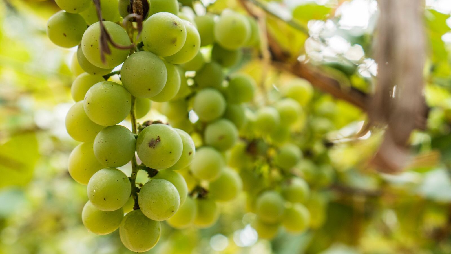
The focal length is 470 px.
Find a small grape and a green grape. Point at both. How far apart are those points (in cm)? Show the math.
Small grape: at (108, 189), depth ≈ 17.4 cm
Green grape: at (95, 46), depth ≈ 17.5 cm
Gap across the image ≈ 5.4 cm
Depth gap = 17.5 - 17.4 = 0.1 cm
Total distance = √(gap across the image² + depth gap²) = √(5.4² + 0.1²) = 5.4 cm
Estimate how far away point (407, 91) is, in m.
0.186
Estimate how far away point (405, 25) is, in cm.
18.7
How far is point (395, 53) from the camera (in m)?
0.185
